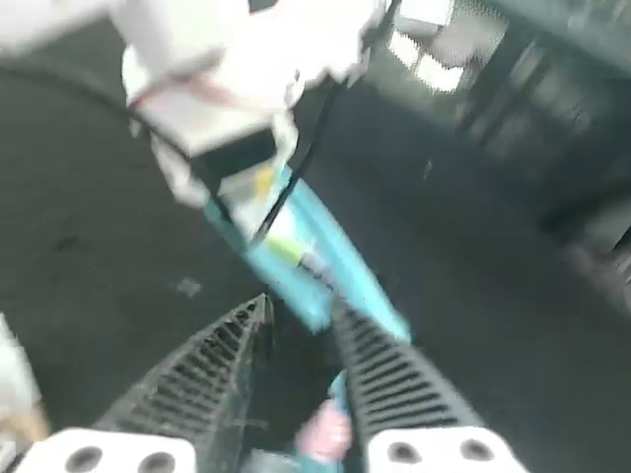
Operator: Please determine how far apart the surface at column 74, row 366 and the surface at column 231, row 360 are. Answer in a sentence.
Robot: The surface at column 74, row 366 and the surface at column 231, row 360 sit about 25.2cm from each other.
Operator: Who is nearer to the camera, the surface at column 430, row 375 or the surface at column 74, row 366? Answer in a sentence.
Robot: Measured from the camera, the closer of the surface at column 430, row 375 and the surface at column 74, row 366 is the surface at column 430, row 375.
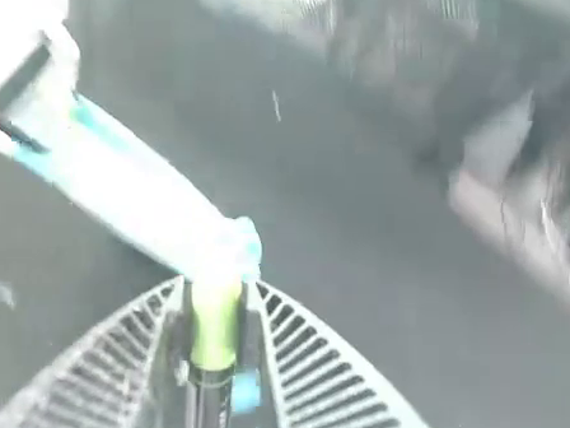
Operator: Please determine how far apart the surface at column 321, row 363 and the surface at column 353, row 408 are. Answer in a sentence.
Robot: The surface at column 321, row 363 and the surface at column 353, row 408 sit about 1.1cm from each other.
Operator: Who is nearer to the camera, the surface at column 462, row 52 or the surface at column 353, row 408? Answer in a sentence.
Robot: Measured from the camera, the closer of the surface at column 462, row 52 and the surface at column 353, row 408 is the surface at column 353, row 408.
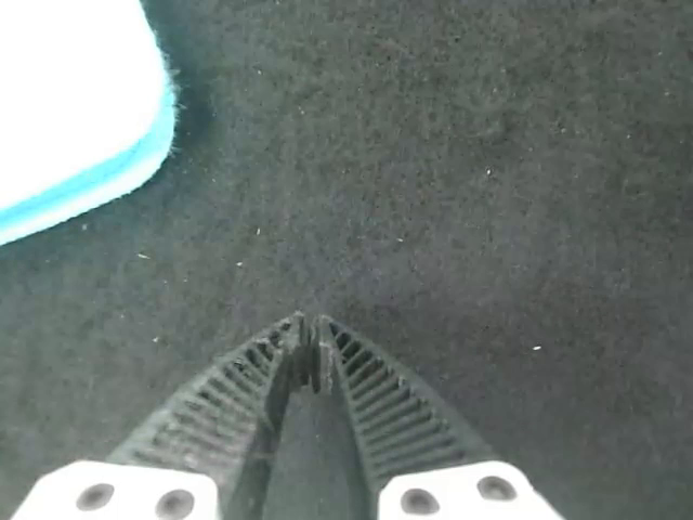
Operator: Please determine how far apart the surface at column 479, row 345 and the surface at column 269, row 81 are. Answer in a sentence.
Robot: The surface at column 479, row 345 and the surface at column 269, row 81 sit about 10.0cm from each other.
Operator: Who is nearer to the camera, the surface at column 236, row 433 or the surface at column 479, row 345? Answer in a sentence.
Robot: Measured from the camera, the closer of the surface at column 236, row 433 and the surface at column 479, row 345 is the surface at column 236, row 433.
